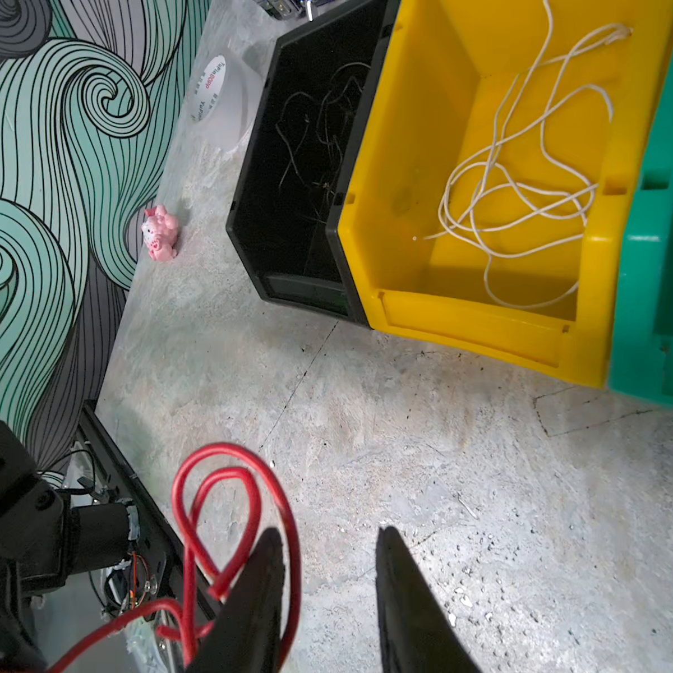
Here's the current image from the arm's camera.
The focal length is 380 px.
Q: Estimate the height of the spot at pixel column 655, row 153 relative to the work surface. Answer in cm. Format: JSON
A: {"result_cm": 7.9}
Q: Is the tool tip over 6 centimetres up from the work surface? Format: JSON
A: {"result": true}
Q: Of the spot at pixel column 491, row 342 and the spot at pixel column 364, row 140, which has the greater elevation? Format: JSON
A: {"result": "spot at pixel column 364, row 140"}
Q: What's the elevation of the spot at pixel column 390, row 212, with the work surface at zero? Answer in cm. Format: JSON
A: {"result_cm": 5.7}
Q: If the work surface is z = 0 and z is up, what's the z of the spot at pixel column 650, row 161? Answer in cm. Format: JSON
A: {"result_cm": 7.9}
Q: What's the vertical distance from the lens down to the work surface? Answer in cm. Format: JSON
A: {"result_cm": 21.4}
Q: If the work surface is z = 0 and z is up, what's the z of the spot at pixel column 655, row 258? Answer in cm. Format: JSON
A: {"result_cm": 7.5}
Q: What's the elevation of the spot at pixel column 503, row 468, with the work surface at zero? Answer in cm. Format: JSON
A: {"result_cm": 0.0}
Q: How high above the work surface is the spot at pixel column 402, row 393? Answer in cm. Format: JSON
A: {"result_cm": 0.0}
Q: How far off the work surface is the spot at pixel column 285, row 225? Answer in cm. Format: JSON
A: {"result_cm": 4.1}
